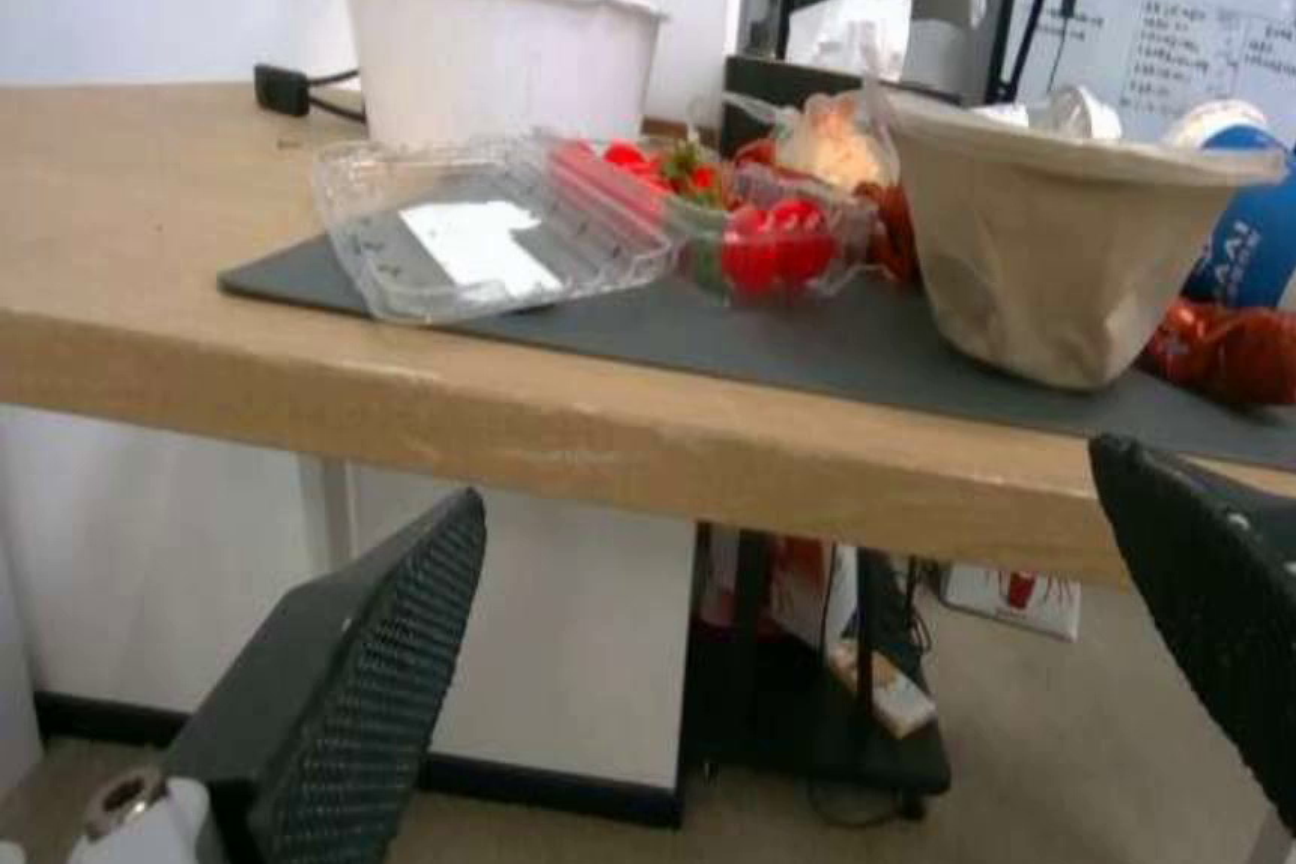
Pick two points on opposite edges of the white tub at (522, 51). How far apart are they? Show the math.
Real span ≈ 18.5 cm
Edge pixels: (357, 51), (653, 51)
Apparent span = 653 − 357 = 296 px
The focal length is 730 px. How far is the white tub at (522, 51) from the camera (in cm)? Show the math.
Depth = focal length × real span / apparent span = 730 × 18.5 / 296 = 45.6 cm
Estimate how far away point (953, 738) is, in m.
1.29
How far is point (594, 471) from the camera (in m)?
0.20
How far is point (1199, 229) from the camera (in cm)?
21.7
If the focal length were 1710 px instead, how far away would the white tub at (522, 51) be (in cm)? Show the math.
Depth = focal length × real span / apparent span = 1710 × 18.5 / 296 = 106.9 cm
